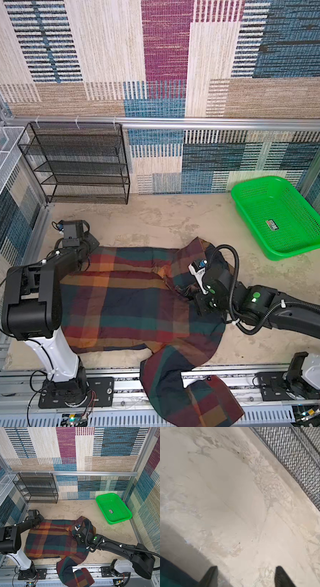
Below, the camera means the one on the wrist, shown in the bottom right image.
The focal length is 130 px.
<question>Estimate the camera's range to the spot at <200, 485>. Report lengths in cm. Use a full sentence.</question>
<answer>The distance from the camera to the spot at <200, 485> is 20.6 centimetres.</answer>
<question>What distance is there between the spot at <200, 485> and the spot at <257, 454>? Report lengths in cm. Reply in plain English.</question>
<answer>Straight-line distance, the spot at <200, 485> to the spot at <257, 454>: 15.6 centimetres.</answer>
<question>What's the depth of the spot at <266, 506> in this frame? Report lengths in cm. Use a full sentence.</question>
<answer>Measured from the camera, the spot at <266, 506> is 26.2 centimetres away.</answer>
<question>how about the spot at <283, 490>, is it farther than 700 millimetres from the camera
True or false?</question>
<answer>False</answer>
